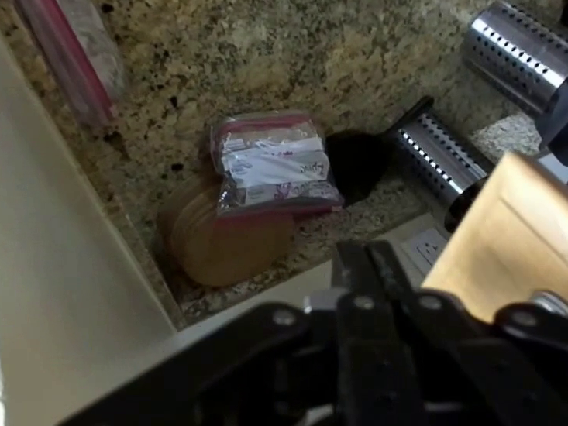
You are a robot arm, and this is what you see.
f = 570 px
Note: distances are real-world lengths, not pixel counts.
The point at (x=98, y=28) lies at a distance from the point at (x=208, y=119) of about 19.7 centimeters.
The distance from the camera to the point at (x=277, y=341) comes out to 11.1 centimeters.
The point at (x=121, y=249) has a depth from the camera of 67.8 centimeters.
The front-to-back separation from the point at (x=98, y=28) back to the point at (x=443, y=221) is 29.0 centimeters.
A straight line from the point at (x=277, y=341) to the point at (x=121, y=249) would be 60.0 centimeters long.
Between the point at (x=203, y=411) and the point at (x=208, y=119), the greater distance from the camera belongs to the point at (x=208, y=119).
